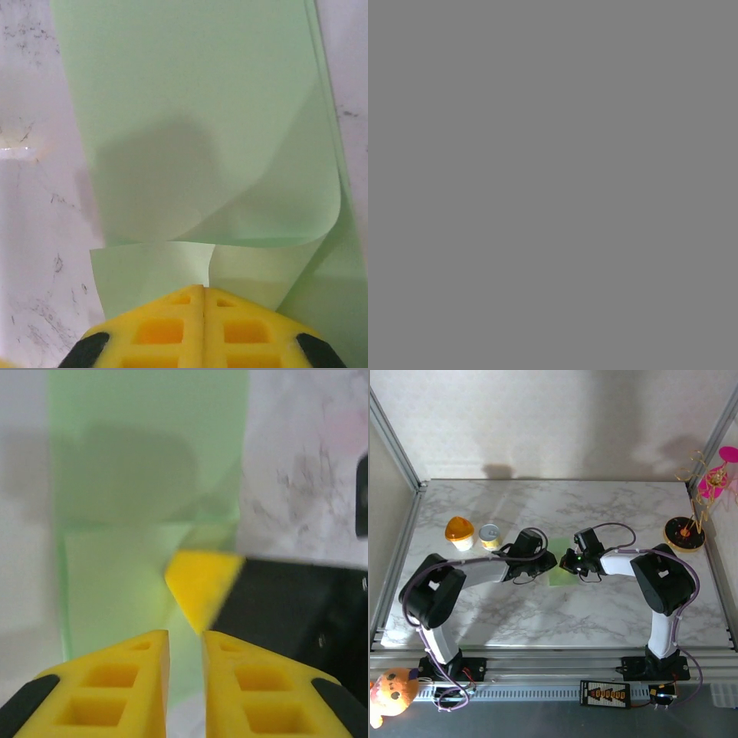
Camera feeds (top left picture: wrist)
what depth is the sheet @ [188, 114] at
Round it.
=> 9 centimeters or so.
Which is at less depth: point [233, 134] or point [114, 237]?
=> Point [233, 134], I think.
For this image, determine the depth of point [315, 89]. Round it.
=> It's roughly 6 centimeters from the lens.
